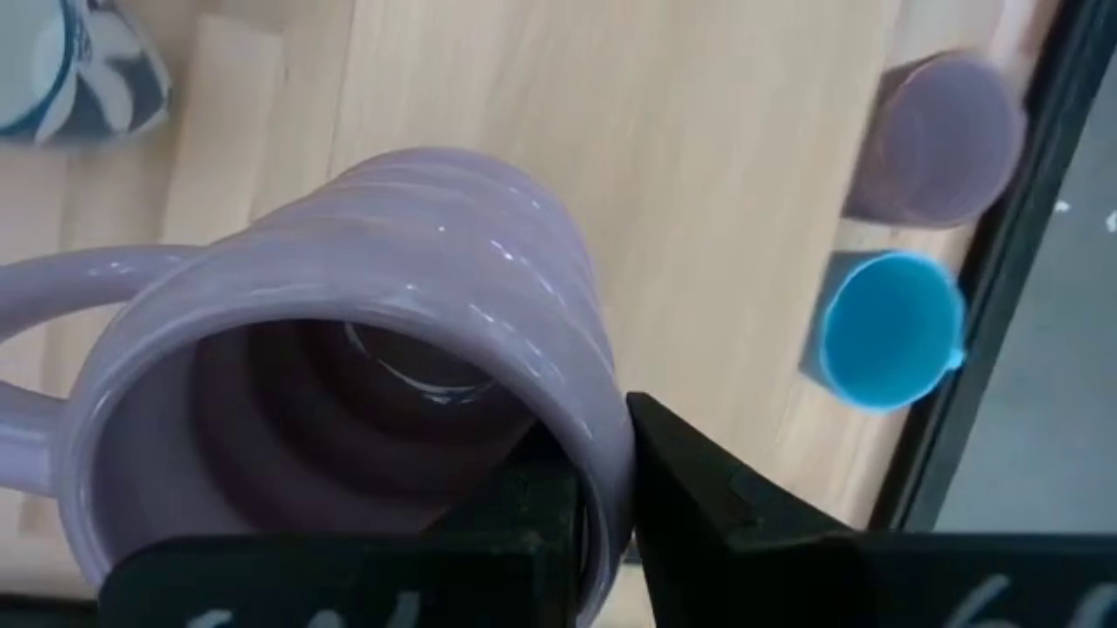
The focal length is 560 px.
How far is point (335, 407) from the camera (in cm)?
14.1
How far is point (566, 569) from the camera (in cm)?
6.4
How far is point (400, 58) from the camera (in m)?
0.185
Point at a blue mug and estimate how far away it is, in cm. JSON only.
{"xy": [882, 351], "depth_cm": 33.2}
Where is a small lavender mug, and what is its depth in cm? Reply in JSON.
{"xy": [335, 356], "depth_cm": 14.6}
